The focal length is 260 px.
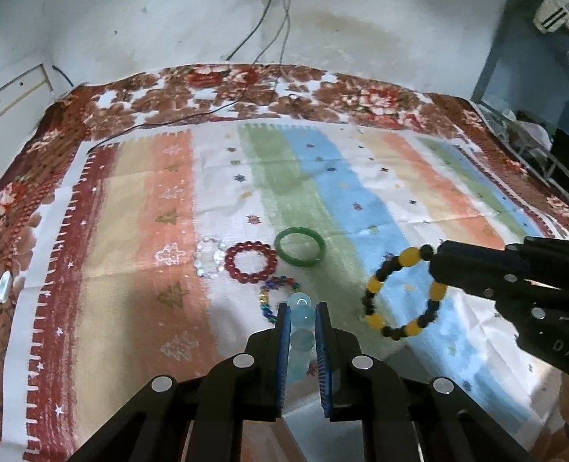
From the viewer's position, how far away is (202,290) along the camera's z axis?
0.308m

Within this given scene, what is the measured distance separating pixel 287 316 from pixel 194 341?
0.654ft

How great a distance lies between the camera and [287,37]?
0.840m

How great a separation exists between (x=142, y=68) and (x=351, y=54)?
0.860 metres

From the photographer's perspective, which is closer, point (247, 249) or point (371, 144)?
point (247, 249)

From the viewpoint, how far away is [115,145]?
1.725ft

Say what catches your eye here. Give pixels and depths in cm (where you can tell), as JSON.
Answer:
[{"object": "multicoloured bead bracelet", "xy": [274, 297]}, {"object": "clear bead bracelet", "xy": [211, 256]}, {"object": "red bead bracelet", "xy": [251, 261]}, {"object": "striped blanket", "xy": [135, 231], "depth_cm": 35.8}, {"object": "green bangle", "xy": [300, 247]}]

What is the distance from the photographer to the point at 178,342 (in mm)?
254

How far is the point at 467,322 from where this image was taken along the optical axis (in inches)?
12.14

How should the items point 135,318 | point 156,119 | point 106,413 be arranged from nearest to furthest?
point 106,413, point 135,318, point 156,119

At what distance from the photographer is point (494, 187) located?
688mm

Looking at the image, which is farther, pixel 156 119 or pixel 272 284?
pixel 156 119

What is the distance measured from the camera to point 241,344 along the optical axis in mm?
265

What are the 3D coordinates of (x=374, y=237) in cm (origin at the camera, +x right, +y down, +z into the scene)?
(14.8, 0.9, 41.9)

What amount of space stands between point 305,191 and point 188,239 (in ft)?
0.752

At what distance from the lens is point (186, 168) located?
48.5 centimetres

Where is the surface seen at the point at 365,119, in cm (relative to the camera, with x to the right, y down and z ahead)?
(27.7, -39.7, 83.7)

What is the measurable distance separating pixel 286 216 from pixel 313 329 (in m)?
0.319
